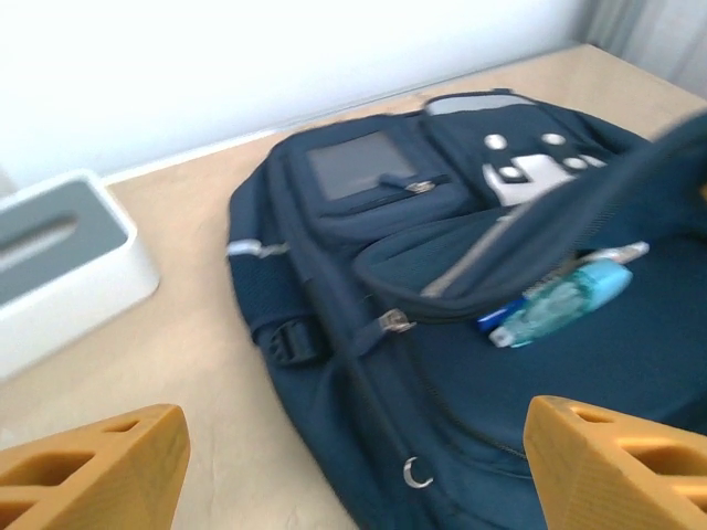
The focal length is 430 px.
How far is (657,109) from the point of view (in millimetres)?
566

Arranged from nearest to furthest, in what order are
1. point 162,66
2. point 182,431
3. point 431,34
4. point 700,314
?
point 182,431 < point 700,314 < point 162,66 < point 431,34

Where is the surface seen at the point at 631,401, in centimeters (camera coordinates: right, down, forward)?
(14.2, 7.0, 21.5)

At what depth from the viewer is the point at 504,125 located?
1.225 ft

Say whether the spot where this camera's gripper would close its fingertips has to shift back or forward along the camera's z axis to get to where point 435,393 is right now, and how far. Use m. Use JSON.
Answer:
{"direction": "forward", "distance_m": 0.128}

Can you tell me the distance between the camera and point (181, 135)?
57.2 centimetres

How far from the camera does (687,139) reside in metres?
0.187

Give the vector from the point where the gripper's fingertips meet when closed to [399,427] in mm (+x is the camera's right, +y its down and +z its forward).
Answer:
(25, 50, 123)

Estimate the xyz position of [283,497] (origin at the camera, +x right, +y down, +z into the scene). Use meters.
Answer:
(-0.041, 0.148, 0.269)

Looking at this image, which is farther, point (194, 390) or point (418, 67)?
point (418, 67)

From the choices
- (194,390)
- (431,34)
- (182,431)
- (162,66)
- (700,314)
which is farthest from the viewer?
(431,34)

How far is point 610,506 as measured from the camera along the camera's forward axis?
0.065 metres

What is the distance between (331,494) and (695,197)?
27.3 centimetres

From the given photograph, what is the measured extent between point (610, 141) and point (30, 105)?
0.596 meters

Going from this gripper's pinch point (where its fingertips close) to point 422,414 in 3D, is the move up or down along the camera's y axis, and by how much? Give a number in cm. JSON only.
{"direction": "down", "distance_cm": 4.3}

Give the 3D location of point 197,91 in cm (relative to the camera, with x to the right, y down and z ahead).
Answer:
(-19.1, -21.6, 53.9)

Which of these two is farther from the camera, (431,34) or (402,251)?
(431,34)

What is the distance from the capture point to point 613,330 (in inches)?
9.57

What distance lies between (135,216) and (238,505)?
0.300m

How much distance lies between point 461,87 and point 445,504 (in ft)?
1.825

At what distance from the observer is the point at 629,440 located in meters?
0.070

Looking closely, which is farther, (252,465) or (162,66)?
(162,66)

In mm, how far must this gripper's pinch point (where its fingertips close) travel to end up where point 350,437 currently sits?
163

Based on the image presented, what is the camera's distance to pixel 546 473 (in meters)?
0.085

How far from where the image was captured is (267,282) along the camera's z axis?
31.7cm

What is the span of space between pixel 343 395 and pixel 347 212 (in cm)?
13.1

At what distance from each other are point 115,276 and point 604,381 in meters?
0.340
